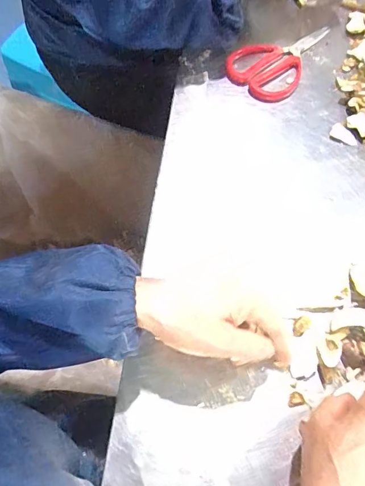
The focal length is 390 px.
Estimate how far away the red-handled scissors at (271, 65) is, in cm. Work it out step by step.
Edges: (227, 56), (329, 31)
True size across the view ≈ 13.6 cm
Size in pixels = sqrt((329 - 227)^2 + (56 - 31)^2) = 105 px
Distance from the camera = focal length * true size / size in pixels = 390 * 13.6 / 105 = 50.5 cm
